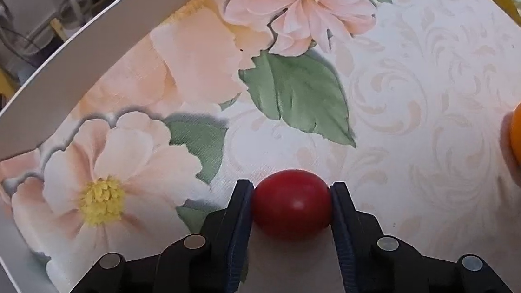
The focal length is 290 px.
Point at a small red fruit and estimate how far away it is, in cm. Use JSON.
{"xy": [293, 206], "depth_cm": 10.3}
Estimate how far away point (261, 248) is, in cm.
11.9
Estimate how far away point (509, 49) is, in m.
0.204
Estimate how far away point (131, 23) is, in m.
0.128
